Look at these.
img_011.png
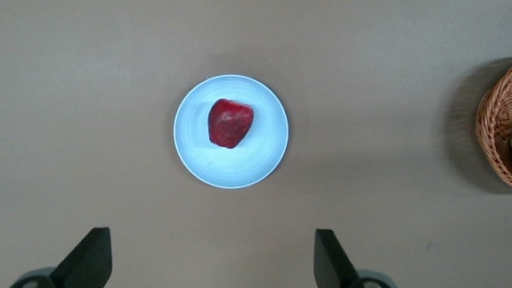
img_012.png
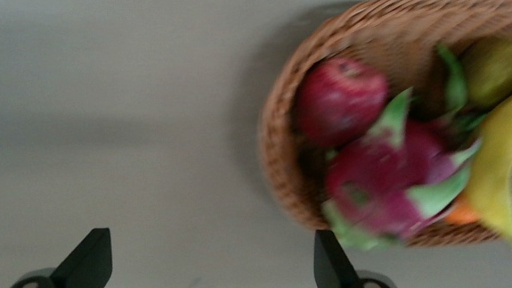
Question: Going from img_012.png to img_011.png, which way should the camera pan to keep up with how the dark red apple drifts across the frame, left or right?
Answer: left

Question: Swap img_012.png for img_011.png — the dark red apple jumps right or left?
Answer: left

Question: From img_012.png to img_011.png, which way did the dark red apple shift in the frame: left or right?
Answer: left

